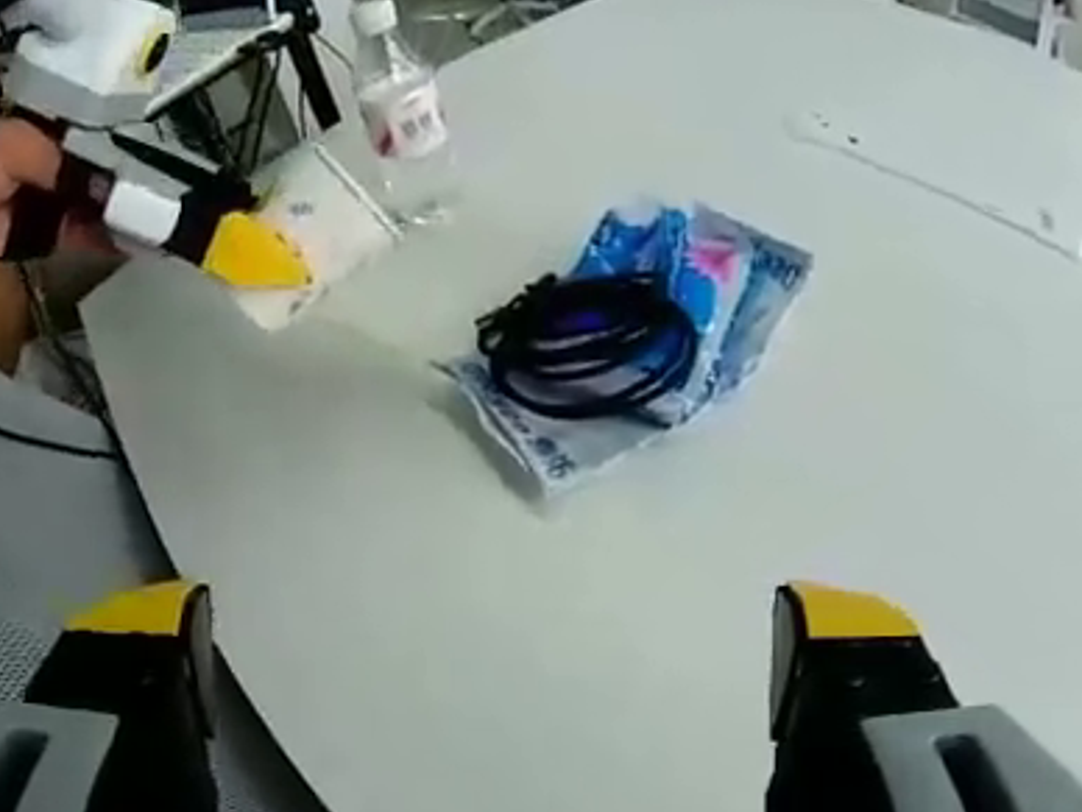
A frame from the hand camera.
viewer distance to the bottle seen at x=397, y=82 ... 37.8 centimeters.
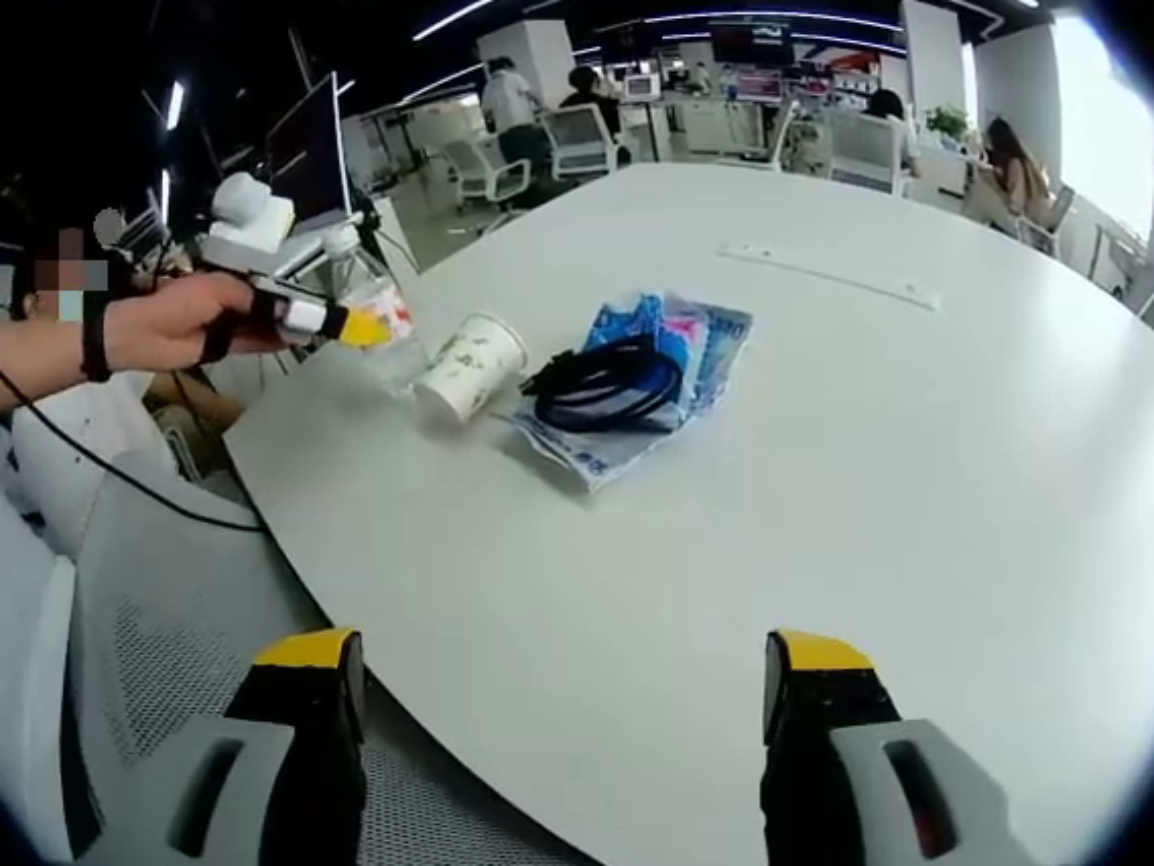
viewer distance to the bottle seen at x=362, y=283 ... 32.4 centimeters.
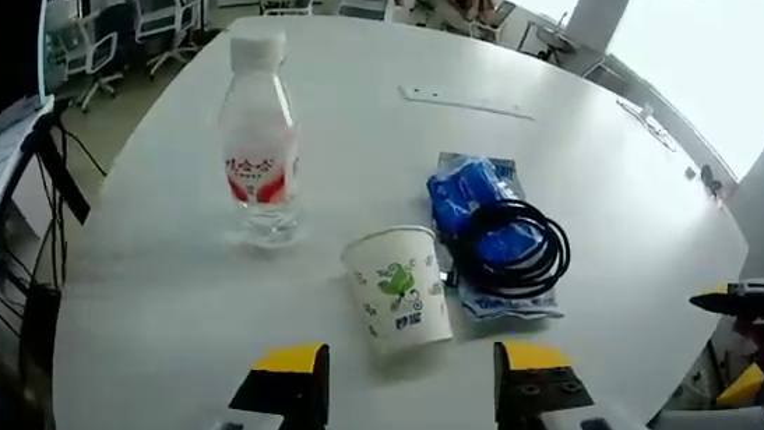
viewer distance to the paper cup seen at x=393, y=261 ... 19.1 centimeters.
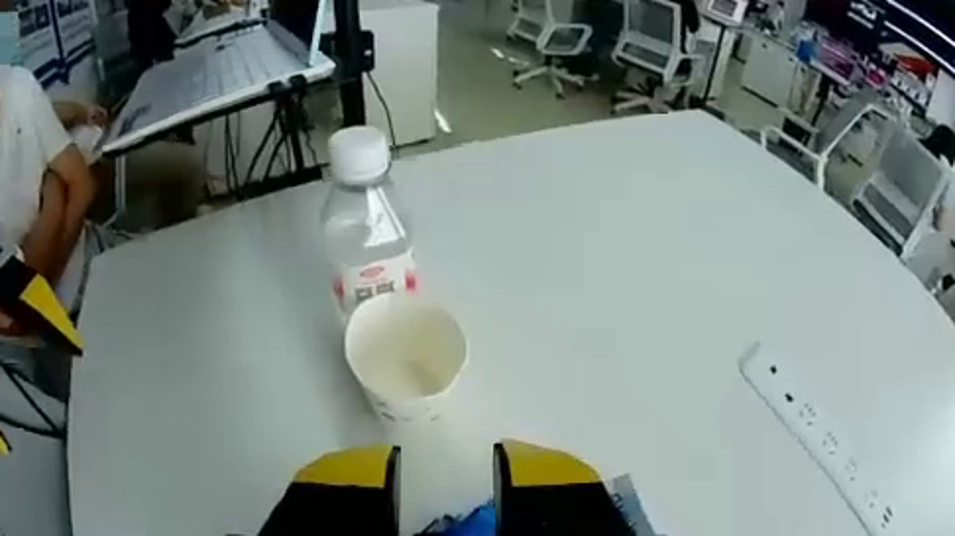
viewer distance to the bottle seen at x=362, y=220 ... 22.7 centimeters.
